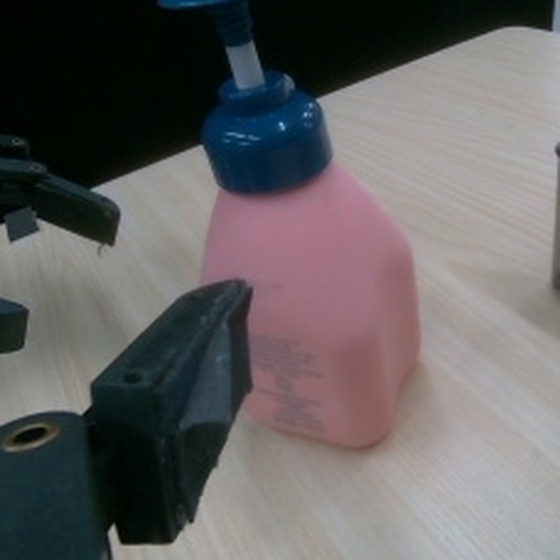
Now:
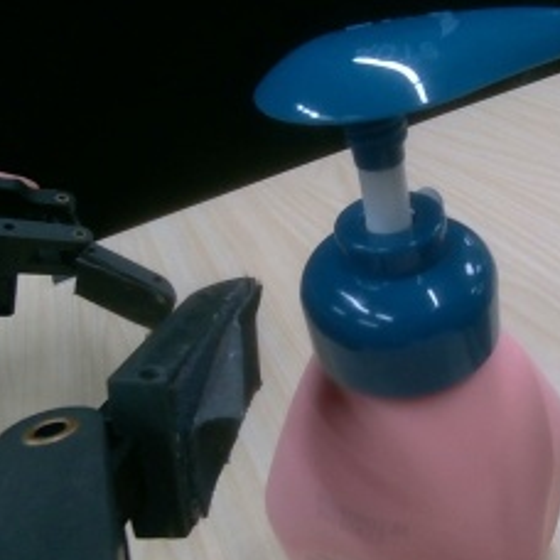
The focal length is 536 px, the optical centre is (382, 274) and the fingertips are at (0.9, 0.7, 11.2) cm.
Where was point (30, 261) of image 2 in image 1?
out of view
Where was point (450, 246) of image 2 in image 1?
[293, 99]
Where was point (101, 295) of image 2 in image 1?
[56, 215]
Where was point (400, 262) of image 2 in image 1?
[258, 102]
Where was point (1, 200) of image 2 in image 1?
out of view
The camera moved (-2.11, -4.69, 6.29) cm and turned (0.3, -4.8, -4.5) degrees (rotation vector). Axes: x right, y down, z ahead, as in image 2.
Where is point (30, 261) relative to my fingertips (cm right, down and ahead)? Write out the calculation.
In image 1: out of view, so can't triangulate
Estimated depth ≈ 20.3 cm
Right of the camera ≈ -13.5 cm
Down from the camera ≈ -0.5 cm
Offset = (right, down, depth) - fingertips = (-13.5, -0.5, 20.3) - (0.9, 0.7, 11.2) = (-14.4, -1.2, 9.1) cm
Would the fingertips close on that exact spot? no
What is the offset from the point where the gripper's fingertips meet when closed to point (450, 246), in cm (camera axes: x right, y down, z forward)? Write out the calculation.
In image 1: (293, 99)
Lens distortion: small
With the camera's turn undone = (293, 99) rotated by (-0.3, 4.8, 4.5) degrees = (352, 99)
Disparity in y = 99 - 246 = -147 px
Pixels from centre = 99 - 274 = -175 px
Depth = (focal length * move down - pixels from centre * move ahead) / disparity = (536 * (-4.69) - (-175) * 6.29) / (-147) = (-2513.84 - (-1100.75)) / (-147) = -1413.09 / (-147) = 9.6 cm
Right of the camera = (x - centre x) * depth / focal length = (450 - 382) * 9.6 / 536 = 1.2 cm
Down from the camera = (y - centre y) * depth / focal length = (246 - 274) * 9.6 / 536 = -0.5 cm
Offset = (right, down, depth) - fingertips = (1.2, -0.5, 9.6) - (0.9, 0.7, 11.2) = (0.3, -1.2, -1.6) cm
Would the fingertips close on that exact spot? maybe
